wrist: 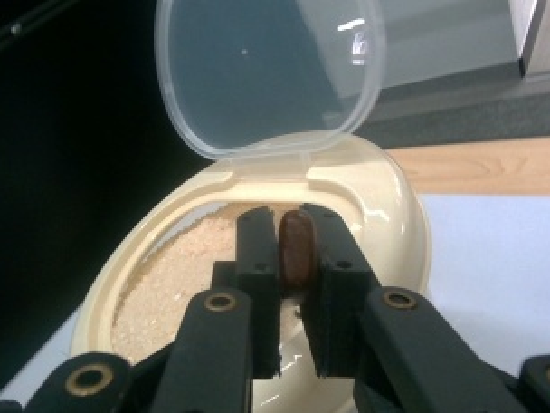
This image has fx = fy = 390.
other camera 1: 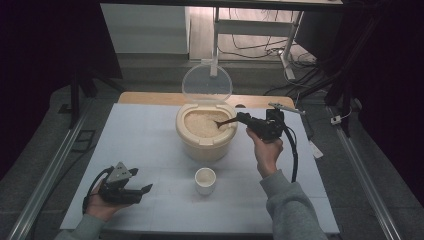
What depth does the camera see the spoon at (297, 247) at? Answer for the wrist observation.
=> ~0.089 m
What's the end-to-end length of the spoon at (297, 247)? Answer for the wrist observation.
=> ~0.021 m
